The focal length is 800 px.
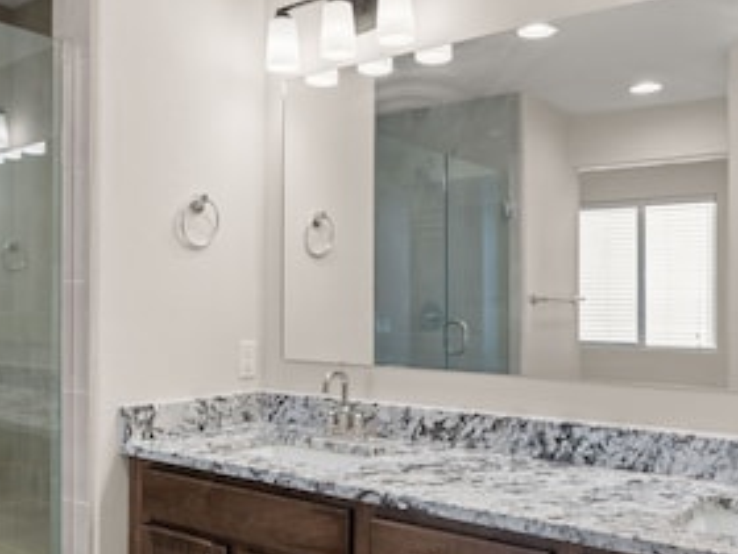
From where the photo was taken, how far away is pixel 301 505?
1.87m

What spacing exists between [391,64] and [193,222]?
790 millimetres

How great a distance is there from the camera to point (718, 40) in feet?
6.42

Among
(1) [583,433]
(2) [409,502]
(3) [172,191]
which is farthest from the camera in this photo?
(3) [172,191]

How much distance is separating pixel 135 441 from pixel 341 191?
1017 millimetres

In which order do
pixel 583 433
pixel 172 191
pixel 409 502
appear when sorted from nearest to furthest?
pixel 409 502
pixel 583 433
pixel 172 191

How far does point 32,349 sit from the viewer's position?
2228mm

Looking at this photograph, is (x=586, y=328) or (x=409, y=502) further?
(x=586, y=328)

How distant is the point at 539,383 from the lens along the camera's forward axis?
218cm

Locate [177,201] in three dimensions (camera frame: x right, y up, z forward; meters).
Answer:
(-0.60, 0.23, 2.45)

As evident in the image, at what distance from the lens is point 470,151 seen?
2.35 metres

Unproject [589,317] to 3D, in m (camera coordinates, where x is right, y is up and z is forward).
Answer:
(0.57, -0.11, 2.09)

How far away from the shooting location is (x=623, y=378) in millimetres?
2040

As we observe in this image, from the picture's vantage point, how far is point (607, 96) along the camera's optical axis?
2.08 metres

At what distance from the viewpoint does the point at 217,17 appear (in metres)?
2.61

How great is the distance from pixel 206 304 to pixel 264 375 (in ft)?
1.14

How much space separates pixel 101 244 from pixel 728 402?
1.68 m

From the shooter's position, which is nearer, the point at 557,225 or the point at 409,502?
the point at 409,502

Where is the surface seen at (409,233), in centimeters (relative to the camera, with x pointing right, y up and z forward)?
(12, 13, 247)

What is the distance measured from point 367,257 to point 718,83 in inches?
43.4

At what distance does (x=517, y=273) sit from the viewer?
222cm

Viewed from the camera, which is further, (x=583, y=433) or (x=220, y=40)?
(x=220, y=40)

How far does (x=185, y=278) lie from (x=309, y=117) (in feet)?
2.23
